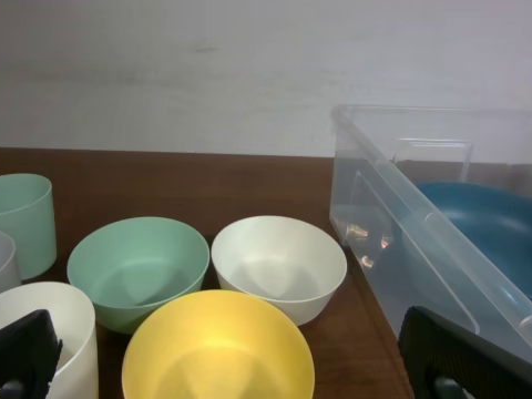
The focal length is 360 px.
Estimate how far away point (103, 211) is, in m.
0.458
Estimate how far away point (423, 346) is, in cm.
8.5
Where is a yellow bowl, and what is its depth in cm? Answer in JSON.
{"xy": [217, 348], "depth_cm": 28.3}
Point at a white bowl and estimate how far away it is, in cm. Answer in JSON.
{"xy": [279, 261], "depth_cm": 37.9}
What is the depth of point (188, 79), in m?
0.564
